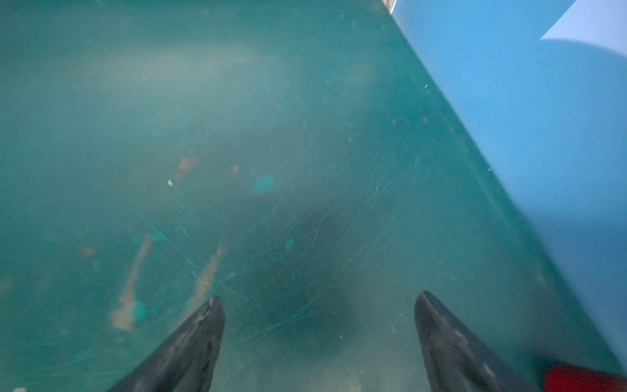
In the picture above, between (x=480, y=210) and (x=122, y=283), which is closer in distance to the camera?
(x=122, y=283)

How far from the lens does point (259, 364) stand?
0.458 ft

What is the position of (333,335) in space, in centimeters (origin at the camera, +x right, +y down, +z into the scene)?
(1.3, 10.1, 15.2)

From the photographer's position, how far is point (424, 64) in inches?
11.80

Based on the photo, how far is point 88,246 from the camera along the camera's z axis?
0.155m

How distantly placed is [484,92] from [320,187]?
0.213 meters

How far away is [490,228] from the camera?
0.204 m

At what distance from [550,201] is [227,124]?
12.31 inches

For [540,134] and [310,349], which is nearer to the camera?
[310,349]

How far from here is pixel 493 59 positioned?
9.24 inches

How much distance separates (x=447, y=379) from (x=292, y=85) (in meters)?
0.248

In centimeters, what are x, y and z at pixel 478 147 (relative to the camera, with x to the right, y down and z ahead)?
(18.4, -3.3, 24.7)

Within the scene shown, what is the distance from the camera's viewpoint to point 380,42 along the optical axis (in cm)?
30.7

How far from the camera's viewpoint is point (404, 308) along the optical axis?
0.541ft

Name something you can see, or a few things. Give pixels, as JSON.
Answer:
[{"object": "red bottle", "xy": [583, 378]}]

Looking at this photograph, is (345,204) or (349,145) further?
(349,145)

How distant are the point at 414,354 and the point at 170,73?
1.056 feet

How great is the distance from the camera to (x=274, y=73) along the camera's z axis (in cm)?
25.3
